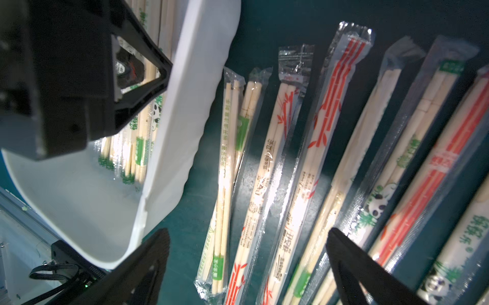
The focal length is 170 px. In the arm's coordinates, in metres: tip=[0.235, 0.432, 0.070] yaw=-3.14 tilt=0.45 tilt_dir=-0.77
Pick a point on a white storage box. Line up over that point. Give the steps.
White storage box: pixel (94, 214)
Where the gripper would land: (265, 199)
Error right in the picture ≈ -0.153 m
Error up in the picture ≈ -0.022 m
Picture right, in the arm's axes = (cos(yaw), sin(yaw)) = (cos(-3.14), sin(-3.14)) = (-1.000, -0.002)
Picture up, in the arm's axes = (-sin(yaw), cos(yaw)) = (0.002, -1.000)
Move = error right × picture right + error up × picture up = -0.153 × (-1.000, -0.002) + (-0.022) × (0.002, -1.000) = (0.153, 0.022) m
Goal = tip + move = (0.235, 0.432) + (0.153, 0.022) = (0.388, 0.454) m
Length of the move = √(0.153² + 0.022²) = 0.155 m
Lined up before moving (within 0.02 m)? 0.155 ≥ 0.02, so no
